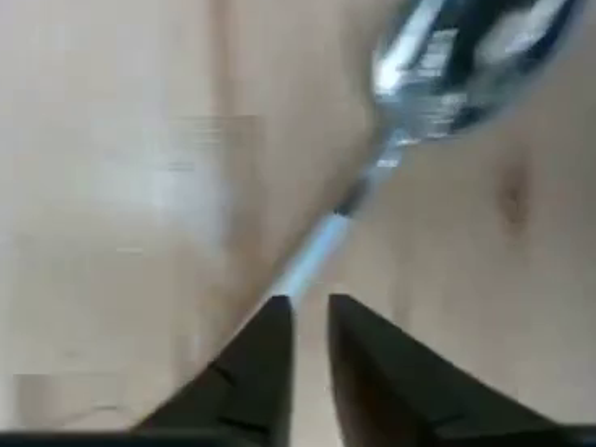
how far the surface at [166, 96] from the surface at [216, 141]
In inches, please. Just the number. 0.6
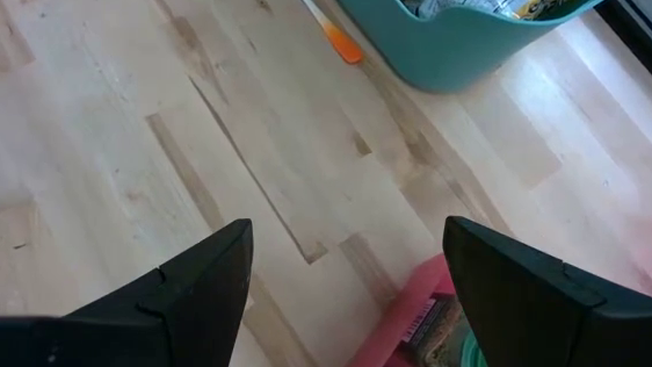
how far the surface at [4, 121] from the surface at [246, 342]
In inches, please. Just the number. 9.0
